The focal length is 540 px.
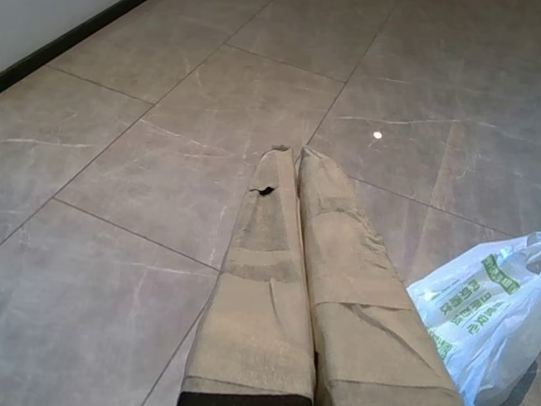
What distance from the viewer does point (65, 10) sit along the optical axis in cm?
145.8

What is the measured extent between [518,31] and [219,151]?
1382mm

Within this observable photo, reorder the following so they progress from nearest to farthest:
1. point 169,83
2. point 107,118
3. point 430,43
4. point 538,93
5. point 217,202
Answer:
1. point 217,202
2. point 107,118
3. point 169,83
4. point 538,93
5. point 430,43

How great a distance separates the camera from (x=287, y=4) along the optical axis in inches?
76.18

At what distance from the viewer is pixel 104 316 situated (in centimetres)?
91.9

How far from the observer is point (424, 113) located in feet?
5.052

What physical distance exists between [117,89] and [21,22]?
0.930 feet

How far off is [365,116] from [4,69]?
94.9cm

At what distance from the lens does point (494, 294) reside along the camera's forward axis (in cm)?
85.8

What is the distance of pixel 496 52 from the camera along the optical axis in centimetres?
188.7

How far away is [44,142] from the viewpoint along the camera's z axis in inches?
47.89

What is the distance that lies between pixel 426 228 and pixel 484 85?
731mm

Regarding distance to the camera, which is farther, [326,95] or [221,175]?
[326,95]

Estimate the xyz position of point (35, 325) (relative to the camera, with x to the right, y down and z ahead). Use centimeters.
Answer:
(-39.4, 20.5, 88.5)

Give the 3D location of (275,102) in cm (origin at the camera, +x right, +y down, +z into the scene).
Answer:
(0.9, -27.3, 147.2)

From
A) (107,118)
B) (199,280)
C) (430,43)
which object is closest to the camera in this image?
(199,280)

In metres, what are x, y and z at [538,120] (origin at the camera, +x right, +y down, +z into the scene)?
(0.772, -0.238, 1.592)

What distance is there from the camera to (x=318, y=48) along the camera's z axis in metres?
1.725

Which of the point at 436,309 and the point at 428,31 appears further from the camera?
the point at 428,31

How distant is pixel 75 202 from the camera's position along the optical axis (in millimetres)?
1100

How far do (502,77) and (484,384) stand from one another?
1233 mm

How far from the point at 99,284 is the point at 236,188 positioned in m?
0.367
